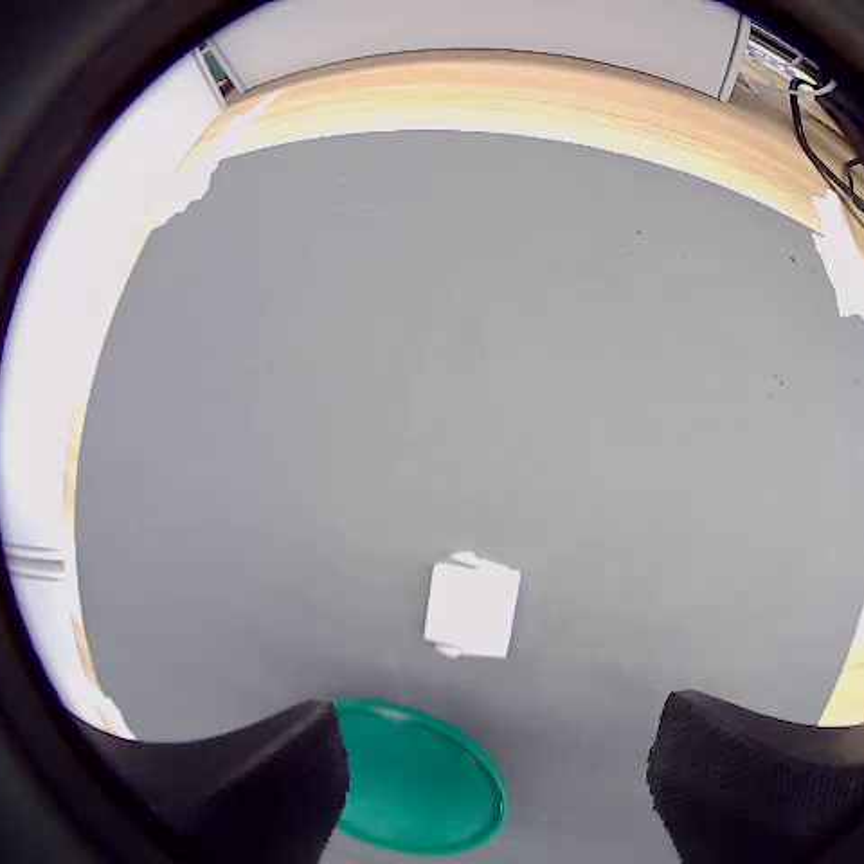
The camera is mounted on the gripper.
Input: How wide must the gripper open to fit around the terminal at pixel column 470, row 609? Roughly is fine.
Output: 1 inch
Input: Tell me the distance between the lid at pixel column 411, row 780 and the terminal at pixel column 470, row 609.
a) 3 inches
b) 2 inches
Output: a
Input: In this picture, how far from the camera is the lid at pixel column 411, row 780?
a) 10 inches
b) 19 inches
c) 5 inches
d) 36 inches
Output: c
